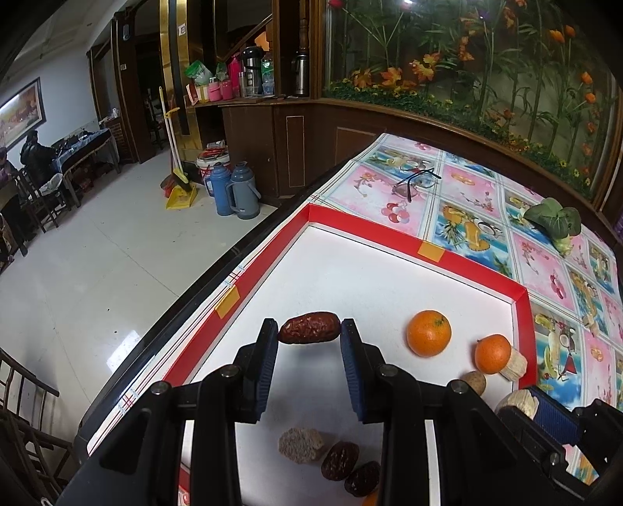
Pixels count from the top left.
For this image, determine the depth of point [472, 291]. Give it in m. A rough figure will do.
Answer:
~0.21 m.
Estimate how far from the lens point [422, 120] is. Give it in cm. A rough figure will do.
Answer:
~91 cm.
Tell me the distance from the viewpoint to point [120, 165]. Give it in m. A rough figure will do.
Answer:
~2.61 m.
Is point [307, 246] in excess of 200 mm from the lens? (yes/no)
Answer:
Yes.
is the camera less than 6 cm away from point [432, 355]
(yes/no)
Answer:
No.
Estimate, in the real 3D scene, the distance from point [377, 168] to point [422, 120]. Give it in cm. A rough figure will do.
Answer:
~85 cm.
